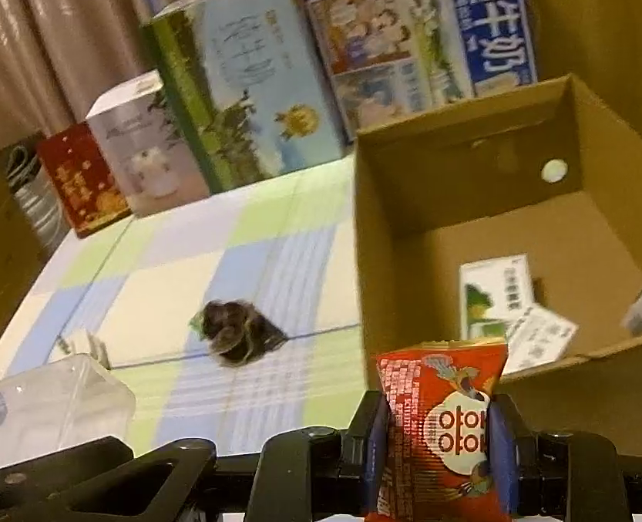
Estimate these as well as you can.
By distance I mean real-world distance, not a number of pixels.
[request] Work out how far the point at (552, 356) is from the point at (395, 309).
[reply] Approximately 15.1 cm.
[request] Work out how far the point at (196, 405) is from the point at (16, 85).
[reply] Approximately 171.3 cm.
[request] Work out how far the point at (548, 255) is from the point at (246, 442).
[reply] Approximately 31.5 cm.
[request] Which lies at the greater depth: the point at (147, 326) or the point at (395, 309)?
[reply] The point at (147, 326), it's more distant.
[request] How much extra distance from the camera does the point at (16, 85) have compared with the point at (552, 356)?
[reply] Something like 139.1 cm.
